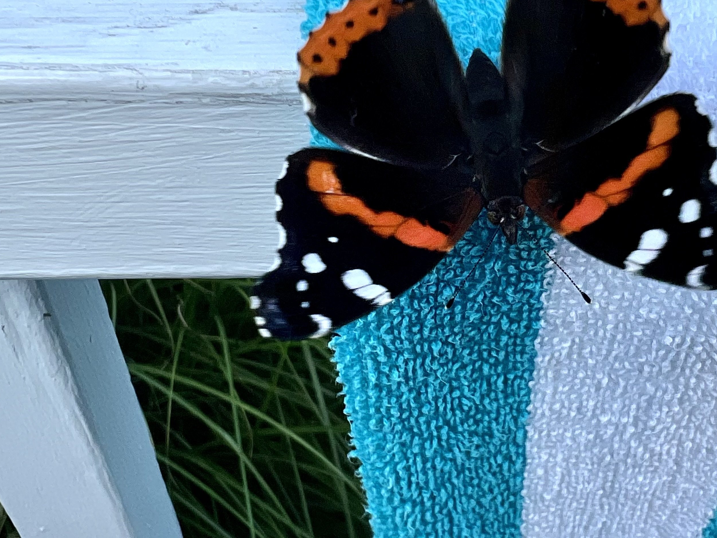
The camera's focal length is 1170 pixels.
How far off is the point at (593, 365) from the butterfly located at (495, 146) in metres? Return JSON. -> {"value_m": 0.031}
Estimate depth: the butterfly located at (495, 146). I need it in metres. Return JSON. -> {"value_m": 0.133}
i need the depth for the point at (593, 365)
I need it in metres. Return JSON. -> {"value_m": 0.144}
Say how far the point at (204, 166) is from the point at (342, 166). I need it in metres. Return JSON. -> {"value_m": 0.022}
